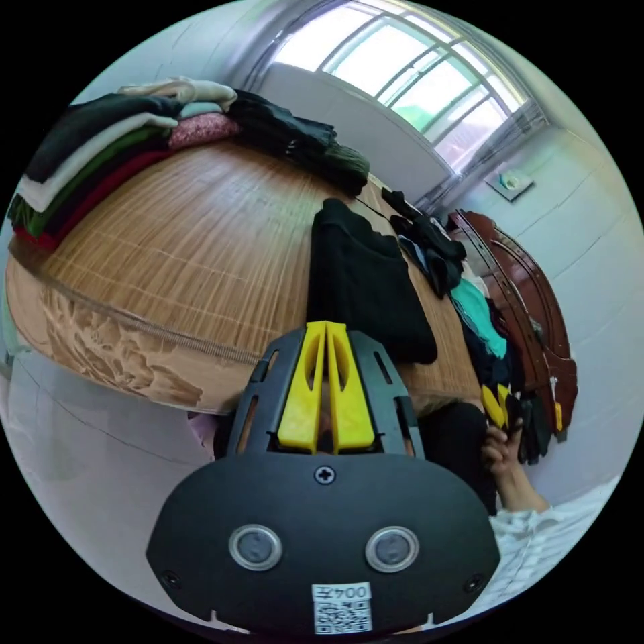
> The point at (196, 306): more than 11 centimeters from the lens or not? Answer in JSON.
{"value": true}
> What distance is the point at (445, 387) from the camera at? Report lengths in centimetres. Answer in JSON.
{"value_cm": 41.8}
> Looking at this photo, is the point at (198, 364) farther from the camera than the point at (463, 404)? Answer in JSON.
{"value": false}
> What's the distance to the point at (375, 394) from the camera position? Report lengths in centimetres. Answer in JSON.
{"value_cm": 7.6}
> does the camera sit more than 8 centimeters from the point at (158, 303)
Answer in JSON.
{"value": true}
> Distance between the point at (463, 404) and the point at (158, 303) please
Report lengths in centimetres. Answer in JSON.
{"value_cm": 70.1}
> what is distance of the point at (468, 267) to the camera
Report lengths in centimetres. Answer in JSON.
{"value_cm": 134.1}
